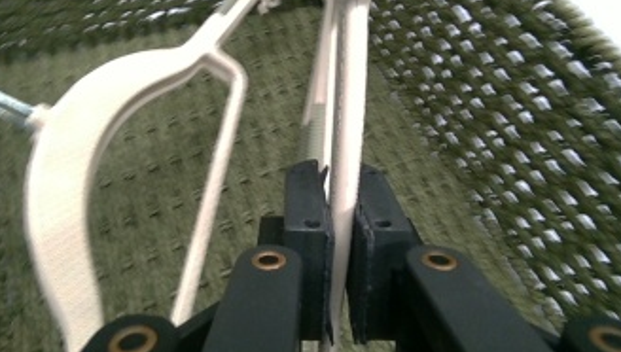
| larger camera distance point 580,282 or point 197,118 | point 197,118 |
| distance camera to point 616,286 (cm) | 19 |
| camera range to point 523,38 (cm) | 19 |
| range to point 546,192 (cm) | 20 |
